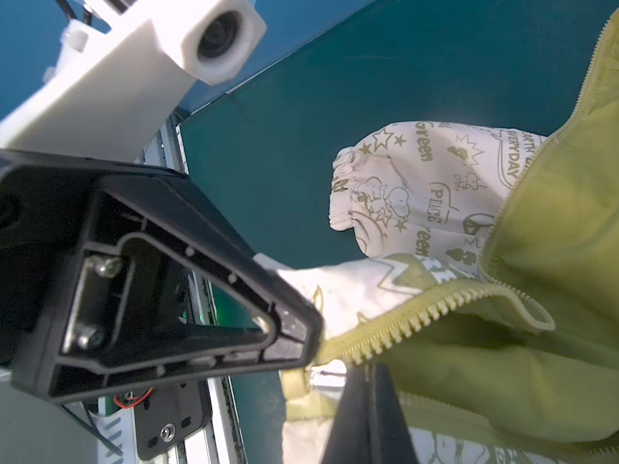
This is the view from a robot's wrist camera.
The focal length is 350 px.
Input: For this photo, is the spot at (232, 149) or the spot at (594, 103) closer to the camera?
Output: spot at (594, 103)
Input: Please determine how far apart the spot at (149, 454) and the spot at (232, 149) are. (Unit: centimeters) No need to be exact. Digits only.
Output: 30
Input: Between the spot at (226, 119) and the spot at (149, 454), which is at greater depth?
Output: spot at (226, 119)
Input: At what distance from the camera does the spot at (474, 180) appear? (Unit: centimeters) No need to be exact. Digits only.
Output: 29
Input: Of the two, the spot at (596, 138) and the spot at (276, 14), which is closest to the camera?
Output: spot at (596, 138)
Input: Distance of the spot at (226, 119) relative to the spot at (276, 14)? (Unit: centimeters) No need to be exact. Digits only.
Output: 16
